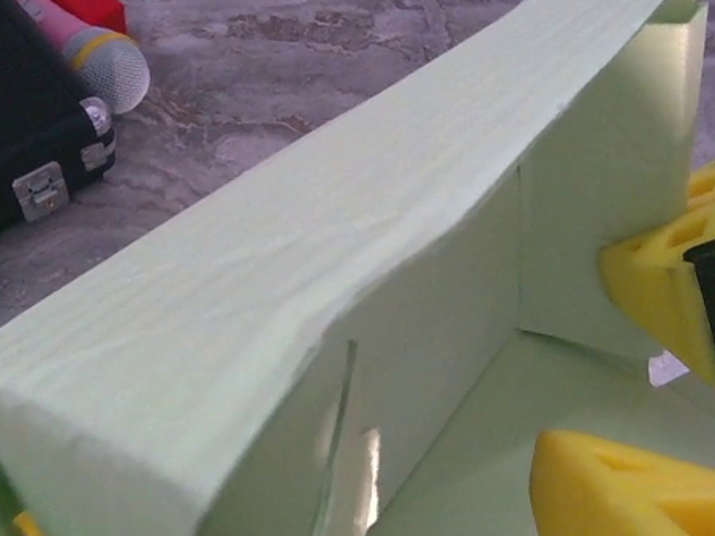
Aligning the TCP with the microphone near (106, 59) requires a shift to the left.
In end-effector coordinates, the vertical delta from the gripper's pointing axis to the microphone near (106, 59) is 0.6 centimetres up.
